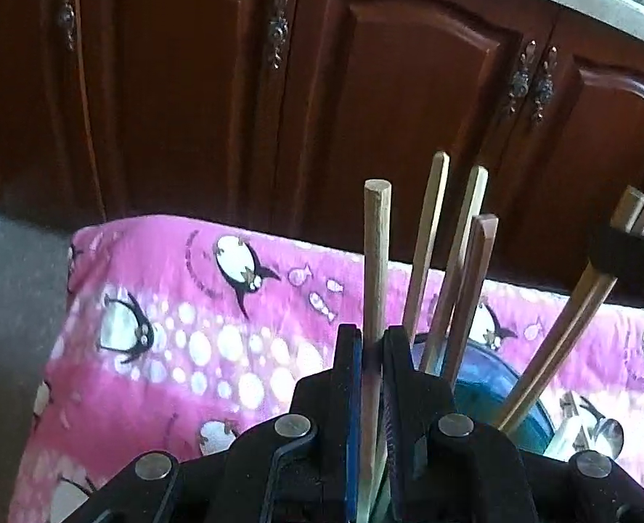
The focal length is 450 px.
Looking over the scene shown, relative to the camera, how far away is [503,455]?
6.9 centimetres

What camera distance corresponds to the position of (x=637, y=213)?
0.135m

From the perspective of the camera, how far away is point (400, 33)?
2.011ft

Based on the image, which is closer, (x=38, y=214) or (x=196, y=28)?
(x=196, y=28)

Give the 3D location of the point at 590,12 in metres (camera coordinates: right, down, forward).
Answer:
(0.400, -0.376, 0.510)

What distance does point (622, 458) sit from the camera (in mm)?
295

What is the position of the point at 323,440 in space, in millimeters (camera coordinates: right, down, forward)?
(0, 34, 80)

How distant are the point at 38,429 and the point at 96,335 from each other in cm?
9.4

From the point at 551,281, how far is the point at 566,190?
10.25 inches

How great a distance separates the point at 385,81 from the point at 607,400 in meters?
0.565

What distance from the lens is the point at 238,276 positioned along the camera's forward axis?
0.335 meters

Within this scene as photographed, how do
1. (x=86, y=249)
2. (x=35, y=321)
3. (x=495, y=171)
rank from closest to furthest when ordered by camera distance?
(x=86, y=249) < (x=495, y=171) < (x=35, y=321)

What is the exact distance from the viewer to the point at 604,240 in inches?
5.59

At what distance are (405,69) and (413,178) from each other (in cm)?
21.4

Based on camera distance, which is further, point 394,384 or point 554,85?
point 554,85

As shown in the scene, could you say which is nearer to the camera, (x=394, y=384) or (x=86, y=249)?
(x=394, y=384)

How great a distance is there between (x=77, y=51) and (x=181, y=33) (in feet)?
0.733

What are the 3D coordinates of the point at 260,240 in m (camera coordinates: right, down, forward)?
(-0.048, -0.016, 0.348)

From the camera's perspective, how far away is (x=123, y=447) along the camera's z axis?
10.39 inches

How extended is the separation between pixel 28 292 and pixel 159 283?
32.50 inches

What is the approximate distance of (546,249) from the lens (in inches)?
34.42

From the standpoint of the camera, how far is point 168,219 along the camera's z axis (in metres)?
0.354

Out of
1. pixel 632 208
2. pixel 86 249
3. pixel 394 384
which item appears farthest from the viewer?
pixel 86 249
